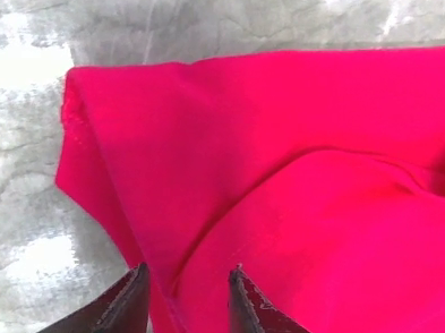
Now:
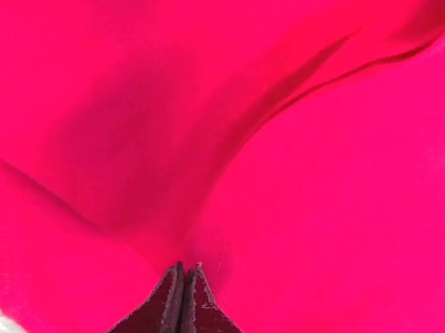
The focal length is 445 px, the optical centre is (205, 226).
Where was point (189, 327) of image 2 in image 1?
on the gripper
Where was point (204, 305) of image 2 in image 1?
on the gripper
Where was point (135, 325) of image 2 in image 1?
on the gripper
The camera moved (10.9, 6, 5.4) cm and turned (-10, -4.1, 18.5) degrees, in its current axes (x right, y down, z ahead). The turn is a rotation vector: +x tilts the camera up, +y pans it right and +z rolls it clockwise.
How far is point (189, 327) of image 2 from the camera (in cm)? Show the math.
Same point in image 1: it moves with the camera, so can't triangulate
Depth by eye ~ 9.3 cm
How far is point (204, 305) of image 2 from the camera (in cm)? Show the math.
Same point in image 1: it moves with the camera, so can't triangulate
Depth by eye ~ 10.7 cm
